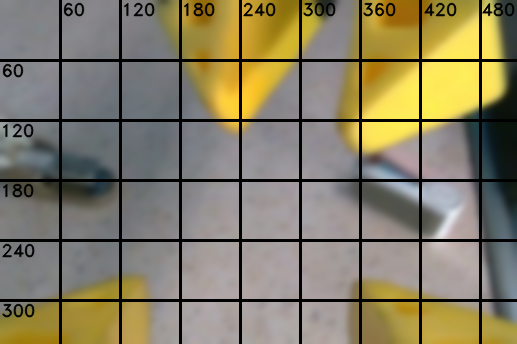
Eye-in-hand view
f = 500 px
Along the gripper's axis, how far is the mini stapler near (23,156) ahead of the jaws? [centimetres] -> 18.4 cm
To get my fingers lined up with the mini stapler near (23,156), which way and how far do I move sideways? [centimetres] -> left: 13.4 cm
